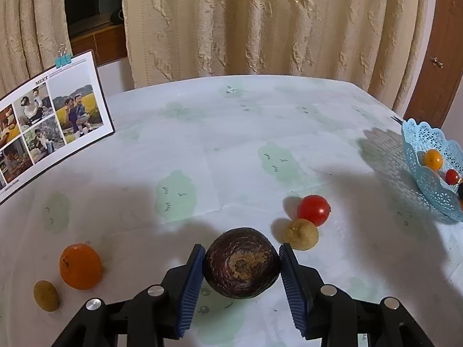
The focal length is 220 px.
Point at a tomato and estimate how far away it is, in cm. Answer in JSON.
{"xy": [313, 210], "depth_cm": 17.7}
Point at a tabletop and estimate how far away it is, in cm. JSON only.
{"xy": [230, 159], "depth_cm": 24.7}
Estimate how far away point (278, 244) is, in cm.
17.7
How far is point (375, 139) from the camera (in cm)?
30.5
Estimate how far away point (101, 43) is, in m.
0.421
